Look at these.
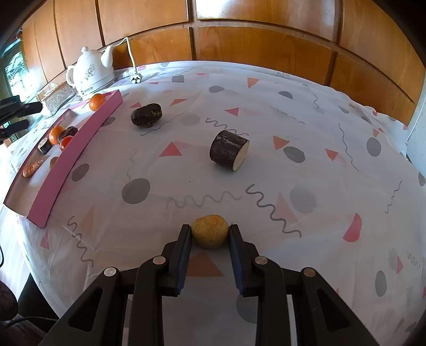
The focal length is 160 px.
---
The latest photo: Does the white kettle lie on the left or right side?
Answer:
left
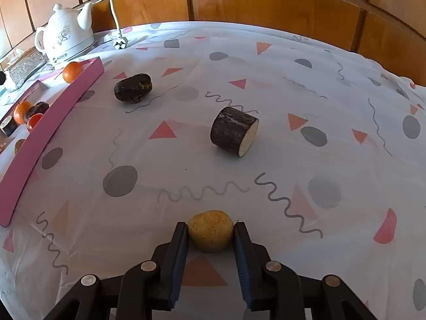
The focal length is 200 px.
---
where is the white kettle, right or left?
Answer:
left
